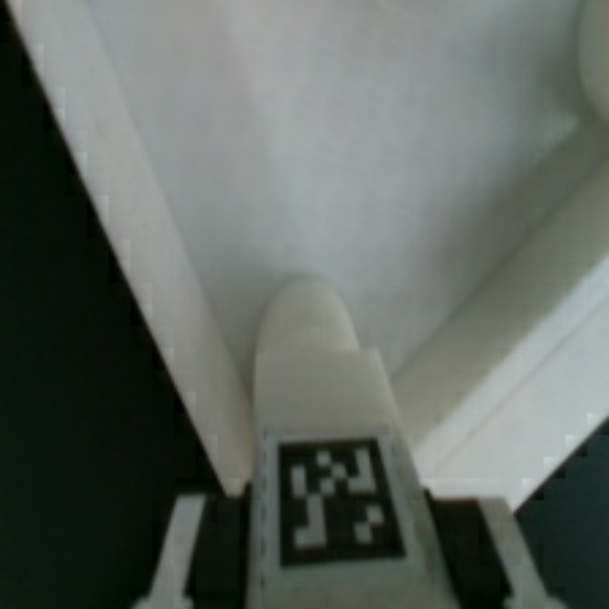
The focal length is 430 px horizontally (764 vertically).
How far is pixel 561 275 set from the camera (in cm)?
11.9

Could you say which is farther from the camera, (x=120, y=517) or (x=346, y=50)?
(x=120, y=517)

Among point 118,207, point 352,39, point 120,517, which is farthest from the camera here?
point 120,517

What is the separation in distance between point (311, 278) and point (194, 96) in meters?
0.04

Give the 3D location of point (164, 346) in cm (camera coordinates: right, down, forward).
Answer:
(-3.5, 0.6, 10.5)

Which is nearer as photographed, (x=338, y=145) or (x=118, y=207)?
(x=118, y=207)

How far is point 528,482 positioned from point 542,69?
6.8 centimetres

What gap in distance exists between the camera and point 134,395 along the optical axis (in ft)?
0.45

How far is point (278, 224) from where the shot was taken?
0.421 ft

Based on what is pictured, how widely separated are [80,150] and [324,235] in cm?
6.6

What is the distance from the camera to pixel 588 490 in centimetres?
16.1

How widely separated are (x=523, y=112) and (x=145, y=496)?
137 mm

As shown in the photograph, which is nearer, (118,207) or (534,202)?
(118,207)

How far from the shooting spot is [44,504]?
0.455ft

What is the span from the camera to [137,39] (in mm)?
116

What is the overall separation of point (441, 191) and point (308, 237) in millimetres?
42

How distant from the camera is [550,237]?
0.13 meters

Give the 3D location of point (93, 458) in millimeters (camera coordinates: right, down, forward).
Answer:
(-69, 28, 138)

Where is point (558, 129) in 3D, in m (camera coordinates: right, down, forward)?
(0.076, -0.029, 0.132)

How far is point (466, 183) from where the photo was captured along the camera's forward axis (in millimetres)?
132

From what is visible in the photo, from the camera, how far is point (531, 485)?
0.12 metres

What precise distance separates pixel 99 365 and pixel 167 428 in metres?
0.02

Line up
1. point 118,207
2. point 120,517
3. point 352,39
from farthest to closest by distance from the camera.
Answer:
point 120,517, point 352,39, point 118,207
